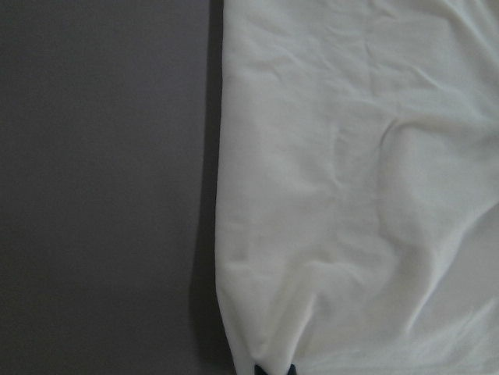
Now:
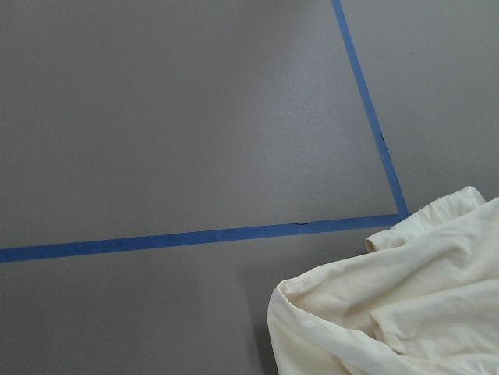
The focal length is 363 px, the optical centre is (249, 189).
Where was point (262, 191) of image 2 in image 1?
out of view
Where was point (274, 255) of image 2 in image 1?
out of view
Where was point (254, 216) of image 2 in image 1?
out of view
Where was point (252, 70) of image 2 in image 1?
out of view
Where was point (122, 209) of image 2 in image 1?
out of view
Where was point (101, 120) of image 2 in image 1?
out of view
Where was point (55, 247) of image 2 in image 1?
out of view
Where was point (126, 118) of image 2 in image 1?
out of view
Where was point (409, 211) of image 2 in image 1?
out of view
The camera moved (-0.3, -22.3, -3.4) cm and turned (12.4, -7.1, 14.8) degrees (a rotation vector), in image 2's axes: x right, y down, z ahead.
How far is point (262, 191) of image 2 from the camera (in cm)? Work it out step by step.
Same point in image 1: out of view, so can't triangulate
Depth ~ 30.9 cm
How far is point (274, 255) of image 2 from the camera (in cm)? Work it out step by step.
Same point in image 1: out of view, so can't triangulate
Depth ~ 28.9 cm
